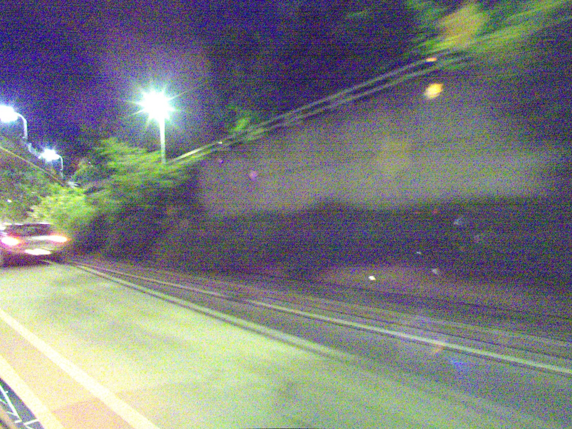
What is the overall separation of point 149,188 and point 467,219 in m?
12.4

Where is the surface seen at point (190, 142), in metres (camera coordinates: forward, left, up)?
(35.17, 9.48, 6.96)

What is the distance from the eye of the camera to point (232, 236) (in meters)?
8.30

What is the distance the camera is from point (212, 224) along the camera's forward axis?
357 inches

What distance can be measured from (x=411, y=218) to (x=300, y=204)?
10.6ft

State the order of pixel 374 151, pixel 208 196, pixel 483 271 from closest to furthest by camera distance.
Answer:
pixel 483 271
pixel 374 151
pixel 208 196

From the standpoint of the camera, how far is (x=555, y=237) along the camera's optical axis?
4.47 metres

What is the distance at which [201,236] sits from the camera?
924 centimetres

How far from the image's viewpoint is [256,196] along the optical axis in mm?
9752

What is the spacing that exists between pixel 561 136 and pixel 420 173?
7.46 feet

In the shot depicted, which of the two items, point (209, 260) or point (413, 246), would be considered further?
point (209, 260)

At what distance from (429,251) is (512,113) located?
2.45 m

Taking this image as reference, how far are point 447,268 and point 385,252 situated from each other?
37.4 inches

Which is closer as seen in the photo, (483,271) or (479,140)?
(483,271)

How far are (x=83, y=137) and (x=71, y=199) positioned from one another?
3962cm

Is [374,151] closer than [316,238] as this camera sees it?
No

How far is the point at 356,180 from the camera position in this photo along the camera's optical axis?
7.63 m

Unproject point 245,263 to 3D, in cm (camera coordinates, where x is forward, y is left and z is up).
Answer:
(781, 89, -104)

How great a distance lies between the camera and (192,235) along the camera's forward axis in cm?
933

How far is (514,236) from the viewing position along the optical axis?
15.4 ft

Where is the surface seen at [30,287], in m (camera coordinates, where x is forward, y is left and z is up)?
(8.26, 5.92, -1.64)

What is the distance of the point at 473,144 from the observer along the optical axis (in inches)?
238

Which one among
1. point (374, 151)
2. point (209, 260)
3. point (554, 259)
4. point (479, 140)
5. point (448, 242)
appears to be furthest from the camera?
point (209, 260)
